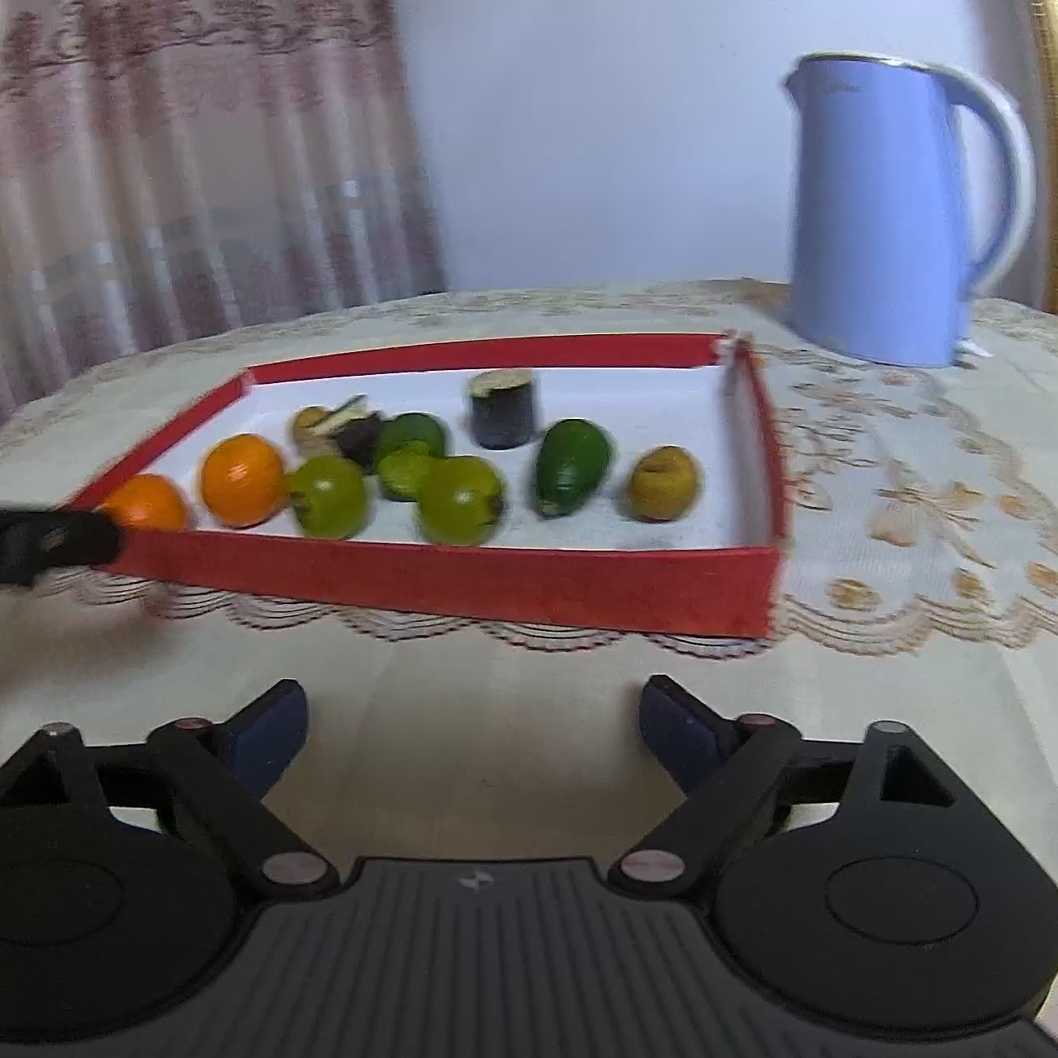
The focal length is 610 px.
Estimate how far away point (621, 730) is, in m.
0.15
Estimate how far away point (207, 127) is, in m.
0.80
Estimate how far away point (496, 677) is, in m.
0.18
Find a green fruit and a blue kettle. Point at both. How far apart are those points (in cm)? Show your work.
Green fruit: pixel (572, 461), depth ~ 22.9 cm
Blue kettle: pixel (885, 277), depth ~ 31.7 cm
Difference across the image ~ 28.4 cm
Depth difference = 31.7 - 22.9 = 8.8 cm
Total distance = sqrt(difference across the image**2 + depth difference**2) = sqrt(28.4**2 + 8.8**2) = 29.7 cm
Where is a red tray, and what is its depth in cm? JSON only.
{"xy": [650, 590], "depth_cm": 16.8}
